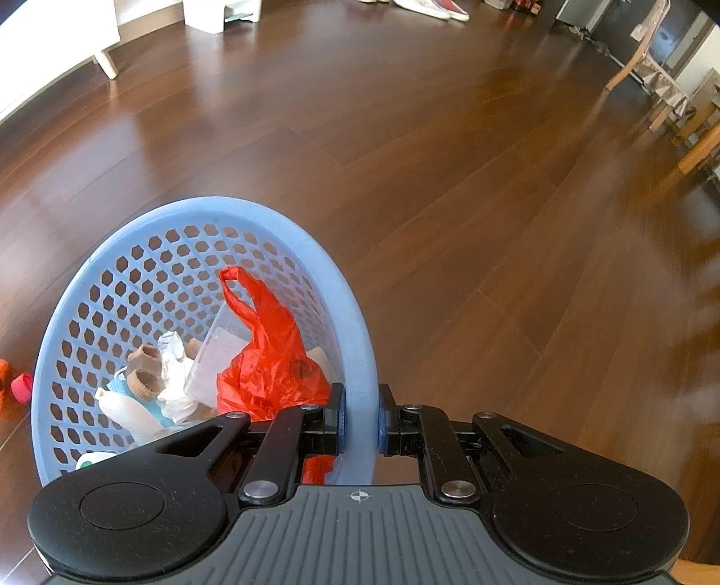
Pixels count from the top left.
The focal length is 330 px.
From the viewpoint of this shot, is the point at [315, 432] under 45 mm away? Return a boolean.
false
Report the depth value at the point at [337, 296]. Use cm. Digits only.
12.3
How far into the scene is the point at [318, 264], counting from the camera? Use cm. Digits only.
12.9
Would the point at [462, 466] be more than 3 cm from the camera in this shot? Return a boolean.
true
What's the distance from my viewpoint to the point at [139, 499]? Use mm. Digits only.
43
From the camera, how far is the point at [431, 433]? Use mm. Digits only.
77
